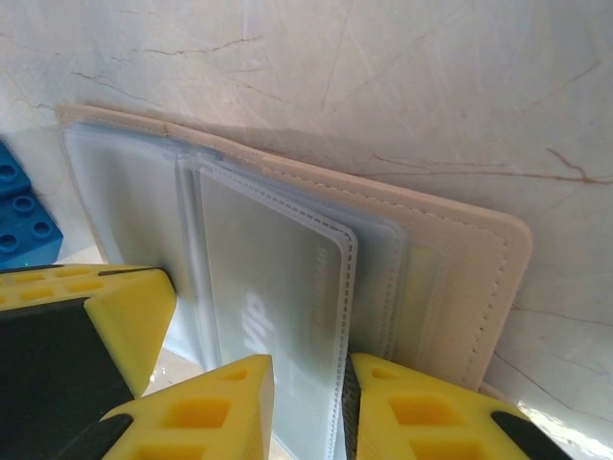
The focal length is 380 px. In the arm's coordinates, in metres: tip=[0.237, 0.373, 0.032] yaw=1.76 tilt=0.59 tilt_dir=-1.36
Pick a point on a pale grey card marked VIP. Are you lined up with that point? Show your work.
Pale grey card marked VIP: at (268, 307)
Spot straight below the gripper: (329, 347)
Error right in the image ~ -0.022 m
Error up in the image ~ 0.003 m
Image right, in the arm's axes = (cos(yaw), sin(yaw)) = (cos(1.76), sin(1.76)) = (-0.188, 0.982)
Image up, in the arm's axes = (-sin(yaw), cos(yaw)) = (-0.982, -0.188)
Move = error right * image right + error up * image up = -0.022 * (-0.188, 0.982) + 0.003 * (-0.982, -0.188) = (0.001, -0.022) m
Target = tip + move = (0.237, 0.373) + (0.001, -0.022) = (0.238, 0.351) m
Length of the move = sqrt(0.001**2 + (-0.022)**2) = 0.022 m
Lined up (within 0.02 m)? 0.022 >= 0.02, so no
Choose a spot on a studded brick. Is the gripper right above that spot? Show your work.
Studded brick: at (24, 216)
Spot straight below the gripper: (329, 347)
Error right in the image ~ -0.188 m
Error up in the image ~ -0.007 m, after correcting for the viewing angle (in raw pixels, the point is above the landing spot)
Image right, in the arm's axes = (cos(yaw), sin(yaw)) = (cos(1.76), sin(1.76)) = (-0.188, 0.982)
Image up, in the arm's axes = (-sin(yaw), cos(yaw)) = (-0.982, -0.188)
Move = error right * image right + error up * image up = -0.188 * (-0.188, 0.982) + (-0.007) * (-0.982, -0.188) = (0.042, -0.183) m
Target = tip + move = (0.237, 0.373) + (0.042, -0.183) = (0.279, 0.190) m
Length of the move = sqrt(0.042**2 + (-0.183)**2) = 0.188 m
Lined up (within 0.02 m)? 0.188 >= 0.02, so no
